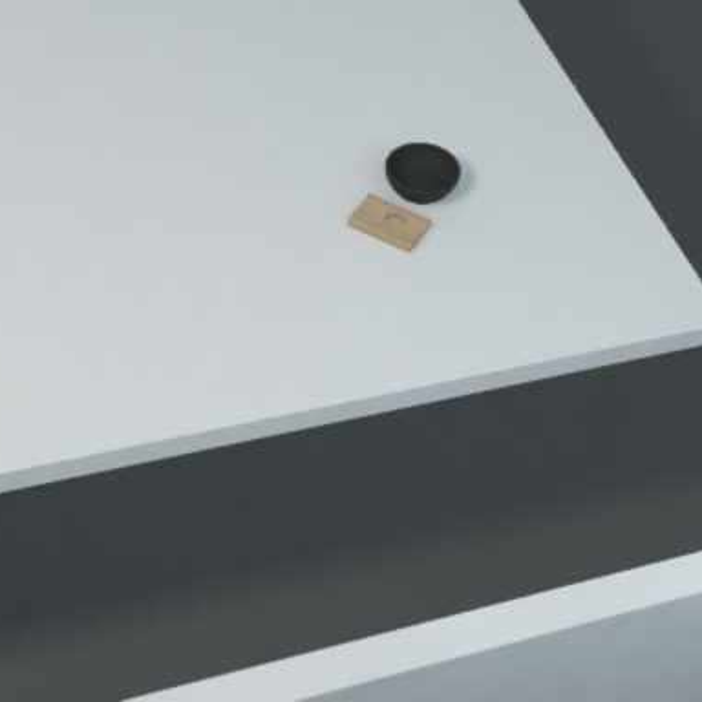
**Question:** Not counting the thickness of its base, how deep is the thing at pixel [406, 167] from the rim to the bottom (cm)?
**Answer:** ~2.3 cm

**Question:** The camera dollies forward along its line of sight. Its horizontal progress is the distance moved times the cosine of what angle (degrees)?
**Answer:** ~51°

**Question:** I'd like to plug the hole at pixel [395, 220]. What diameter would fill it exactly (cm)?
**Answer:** ~2.1 cm

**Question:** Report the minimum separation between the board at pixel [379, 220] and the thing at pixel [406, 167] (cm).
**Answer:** ~1.0 cm

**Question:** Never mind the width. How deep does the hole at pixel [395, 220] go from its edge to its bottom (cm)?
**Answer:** ~0.6 cm

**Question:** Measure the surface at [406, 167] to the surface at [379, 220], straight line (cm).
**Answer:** ~8.6 cm

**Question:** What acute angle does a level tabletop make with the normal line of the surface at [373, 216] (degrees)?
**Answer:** ~89°

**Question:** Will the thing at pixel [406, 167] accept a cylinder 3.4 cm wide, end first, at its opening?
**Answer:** yep

